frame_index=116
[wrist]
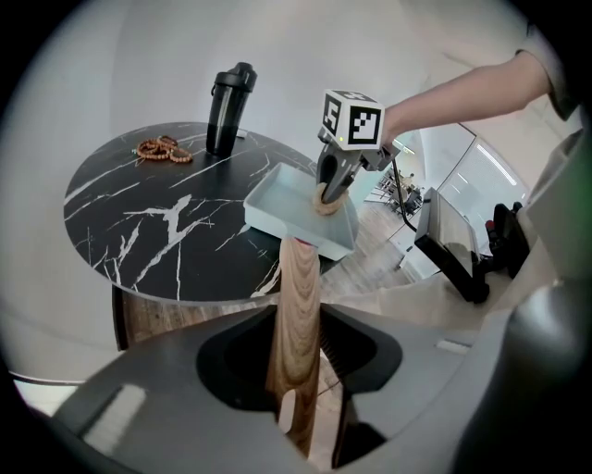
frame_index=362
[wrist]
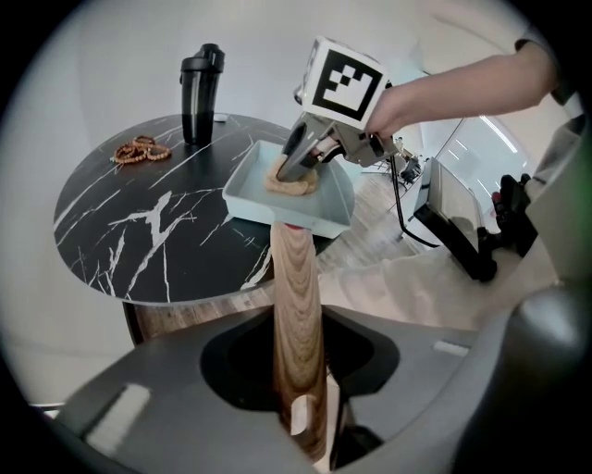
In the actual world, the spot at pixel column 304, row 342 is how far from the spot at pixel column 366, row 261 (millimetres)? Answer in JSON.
{"answer_mm": 1224}

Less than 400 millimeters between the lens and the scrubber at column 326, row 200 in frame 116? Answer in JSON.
{"answer": true}

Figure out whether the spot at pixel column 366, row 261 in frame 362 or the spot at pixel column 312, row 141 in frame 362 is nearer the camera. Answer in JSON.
{"answer": "spot at pixel column 312, row 141 in frame 362"}

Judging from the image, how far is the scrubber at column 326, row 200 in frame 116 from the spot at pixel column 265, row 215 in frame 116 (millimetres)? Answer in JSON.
{"answer_mm": 152}

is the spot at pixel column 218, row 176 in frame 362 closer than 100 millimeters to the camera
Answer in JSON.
{"answer": false}

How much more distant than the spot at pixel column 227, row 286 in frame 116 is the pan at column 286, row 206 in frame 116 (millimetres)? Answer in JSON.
{"answer_mm": 136}

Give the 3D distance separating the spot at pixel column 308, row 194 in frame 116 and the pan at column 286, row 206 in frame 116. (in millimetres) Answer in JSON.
{"answer_mm": 86}

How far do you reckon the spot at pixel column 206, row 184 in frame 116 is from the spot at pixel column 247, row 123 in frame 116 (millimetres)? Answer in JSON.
{"answer_mm": 765}

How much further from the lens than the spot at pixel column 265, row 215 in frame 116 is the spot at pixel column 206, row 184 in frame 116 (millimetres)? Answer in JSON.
{"answer_mm": 42}

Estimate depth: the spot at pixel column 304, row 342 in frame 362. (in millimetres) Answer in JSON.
{"answer_mm": 77}

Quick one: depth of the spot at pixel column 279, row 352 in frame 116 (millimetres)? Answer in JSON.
{"answer_mm": 73}

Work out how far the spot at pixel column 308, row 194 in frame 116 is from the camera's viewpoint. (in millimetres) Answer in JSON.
{"answer_mm": 317}

